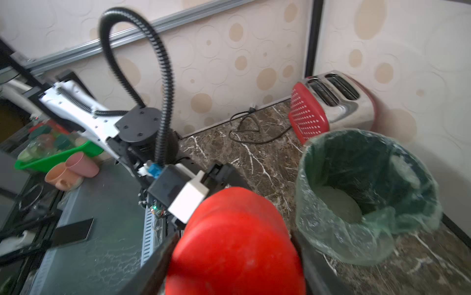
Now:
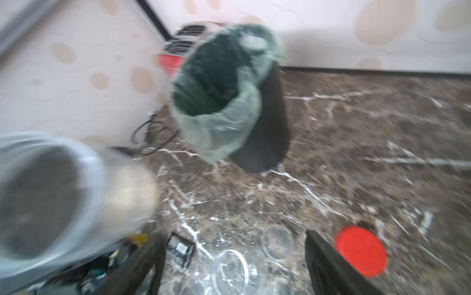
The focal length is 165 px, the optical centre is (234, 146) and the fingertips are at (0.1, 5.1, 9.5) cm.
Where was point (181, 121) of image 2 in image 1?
[304, 190]
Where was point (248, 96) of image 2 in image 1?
[379, 236]
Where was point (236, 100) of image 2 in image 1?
[364, 228]
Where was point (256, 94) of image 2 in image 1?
[390, 240]
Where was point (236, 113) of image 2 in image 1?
[361, 243]
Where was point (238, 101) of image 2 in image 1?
[367, 232]
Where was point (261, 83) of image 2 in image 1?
[395, 233]
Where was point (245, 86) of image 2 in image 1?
[380, 222]
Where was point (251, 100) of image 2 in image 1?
[380, 243]
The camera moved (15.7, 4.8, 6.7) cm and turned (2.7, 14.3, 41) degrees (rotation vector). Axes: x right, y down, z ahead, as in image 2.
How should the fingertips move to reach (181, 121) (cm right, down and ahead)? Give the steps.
Same point in image 1: (304, 190)
Lens distortion: small
Corrected for the turn = (304, 190) rotated by (-2.7, -14.3, -41) degrees = (275, 155)
Shift in x = 275 - 181 = 94 px
Pixels from centre = 275 - 234 = 41 px
Depth = (focal length * move right - pixels from centre * move ahead) / shift = (165 * 15.7 - 41 * 6.7) / 94 = (2590.5 - 274.7) / 94 = 2315.8 / 94 = 24.6 cm
Right of the camera ≈ -8.0 cm
Down from the camera ≈ -3.5 cm
From the fingertips = (right, down, depth) - fingertips = (-8.0, -3.5, 24.6) - (0.1, 5.1, 9.5) = (-8.1, -8.6, 15.1) cm
Between the fingers? no
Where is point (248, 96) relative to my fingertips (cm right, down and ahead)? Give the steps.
Same point in image 1: (379, 236)
Lens distortion: small
Corrected for the turn = (379, 236) rotated by (-2.7, -14.3, -41) degrees = (341, 142)
Shift in x = 341 - 248 = 93 px
Pixels from centre = 341 - 234 = 107 px
Depth = (focal length * move right - pixels from centre * move ahead) / shift = (165 * 15.7 - 107 * 6.7) / 93 = (2590.5 - 716.9) / 93 = 1873.6 / 93 = 20.1 cm
Right of the camera ≈ 1.7 cm
Down from the camera ≈ -5.6 cm
From the fingertips = (right, down, depth) - fingertips = (1.7, -5.6, 20.1) - (0.1, 5.1, 9.5) = (1.6, -10.7, 10.6) cm
Between the fingers? no
